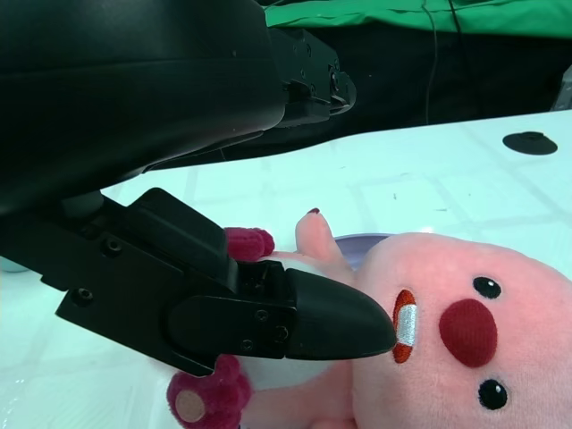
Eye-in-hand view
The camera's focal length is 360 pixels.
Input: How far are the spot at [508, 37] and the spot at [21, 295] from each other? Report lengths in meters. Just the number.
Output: 0.845
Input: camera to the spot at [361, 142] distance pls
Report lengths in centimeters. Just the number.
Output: 47.6
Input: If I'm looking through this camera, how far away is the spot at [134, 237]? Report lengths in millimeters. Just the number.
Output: 81
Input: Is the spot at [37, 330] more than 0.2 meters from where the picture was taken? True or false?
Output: true
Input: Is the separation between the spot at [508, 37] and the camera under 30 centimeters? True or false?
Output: false
